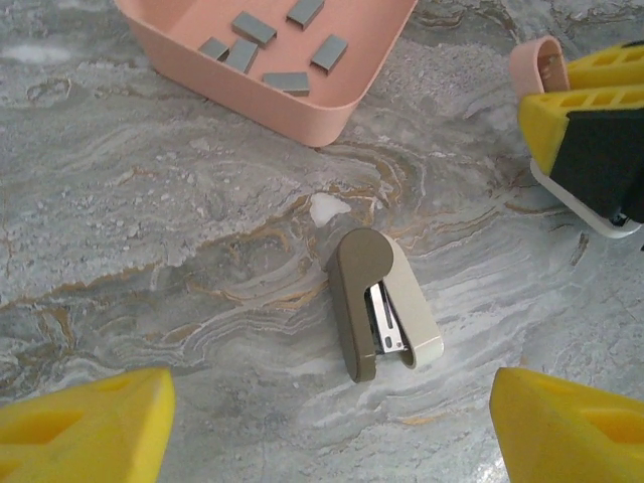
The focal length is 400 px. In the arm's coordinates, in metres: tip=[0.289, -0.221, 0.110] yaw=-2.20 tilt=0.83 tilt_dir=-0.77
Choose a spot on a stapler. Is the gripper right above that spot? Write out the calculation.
Stapler: at (380, 307)
Going straight down, the gripper lands at: (302, 393)
Offset right in the image ≈ 0.032 m
Offset up in the image ≈ 0.036 m
Image right, in the arm's axes = (cos(yaw), sin(yaw)) = (cos(-2.20), sin(-2.20)) = (-0.589, -0.808)
Image up, in the arm's axes = (-sin(yaw), cos(yaw)) = (0.808, -0.589)
Move = offset right * image right + offset up * image up = 0.032 * (-0.589, -0.808) + 0.036 * (0.808, -0.589) = (0.010, -0.047) m
Goal = tip + move = (0.289, -0.221) + (0.010, -0.047) = (0.299, -0.268) m
Distance to move = sqrt(0.010^2 + (-0.047)^2) = 0.048 m
Lined up (within 0.02 m)? 0.048 >= 0.02, so no
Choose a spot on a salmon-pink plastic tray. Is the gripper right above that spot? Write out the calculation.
Salmon-pink plastic tray: at (166, 20)
Going straight down, the gripper lands at: (302, 393)
Offset right in the image ≈ -0.083 m
Offset up in the image ≈ 0.198 m
Image right, in the arm's axes = (cos(yaw), sin(yaw)) = (cos(-2.20), sin(-2.20)) = (-0.589, -0.808)
Image up, in the arm's axes = (-sin(yaw), cos(yaw)) = (0.808, -0.589)
Move = offset right * image right + offset up * image up = -0.083 * (-0.589, -0.808) + 0.198 * (0.808, -0.589) = (0.209, -0.050) m
Goal = tip + move = (0.289, -0.221) + (0.209, -0.050) = (0.498, -0.271) m
Distance to move = sqrt(0.209^2 + (-0.050)^2) = 0.215 m
Lined up (within 0.02 m)? 0.215 >= 0.02, so no
